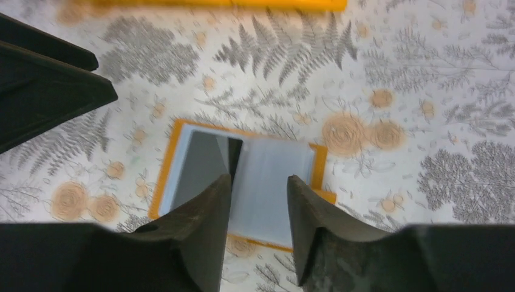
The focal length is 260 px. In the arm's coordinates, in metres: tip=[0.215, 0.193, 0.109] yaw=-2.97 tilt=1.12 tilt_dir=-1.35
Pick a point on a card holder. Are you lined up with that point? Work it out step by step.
Card holder: at (273, 170)
Where the gripper would land if lowered vertically: (270, 194)
Gap right in the picture ≈ 0.003 m
Gap up in the picture ≈ 0.022 m
Picture right, in the arm's axes = (cos(yaw), sin(yaw)) = (cos(-2.97), sin(-2.97)) = (-0.985, -0.171)
Picture up, in the arm's axes = (-sin(yaw), cos(yaw)) = (0.171, -0.985)
Move = gap right × picture right + gap up × picture up = 0.003 × (-0.985, -0.171) + 0.022 × (0.171, -0.985) = (0.001, -0.022) m
New position = tip + move = (0.215, 0.193) + (0.001, -0.022) = (0.216, 0.171) m
Distance to move = √(0.001² + (-0.022)²) = 0.022 m
Lined up (within 0.02 m)? 0.022 ≥ 0.02, so no
